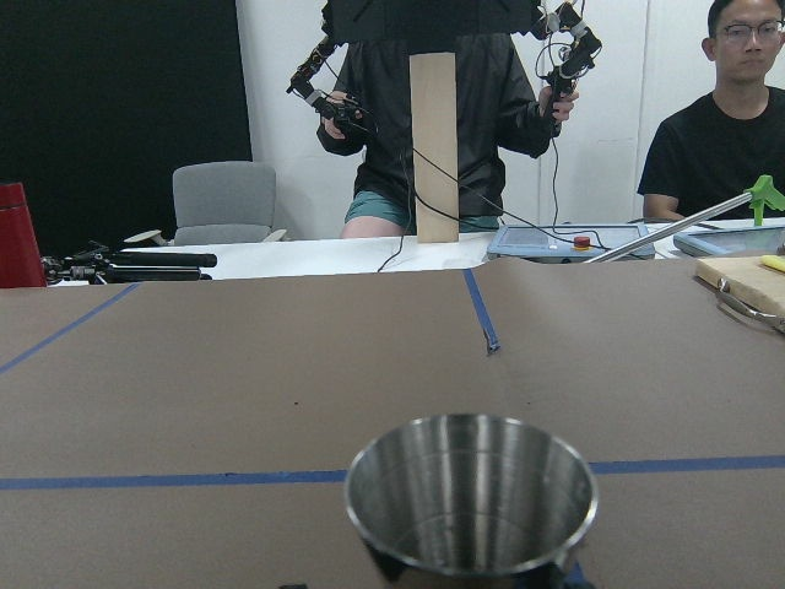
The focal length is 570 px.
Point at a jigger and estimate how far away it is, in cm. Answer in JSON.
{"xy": [464, 502], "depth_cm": 13.6}
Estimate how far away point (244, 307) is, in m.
0.598
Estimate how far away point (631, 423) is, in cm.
34.2
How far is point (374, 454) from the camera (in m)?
0.127
